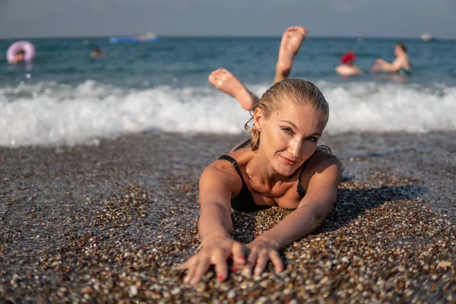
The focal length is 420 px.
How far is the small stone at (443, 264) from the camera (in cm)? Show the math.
Edge pixels: (437, 263), (451, 265)
True span: about 8.4 cm
Span in pixels = sqrt((451 - 437)^2 + (265 - 263)^2) = 14 px
Distance from the camera = focal length * true span / span in pixels = 420 * 8.4 / 14 = 252.0 cm
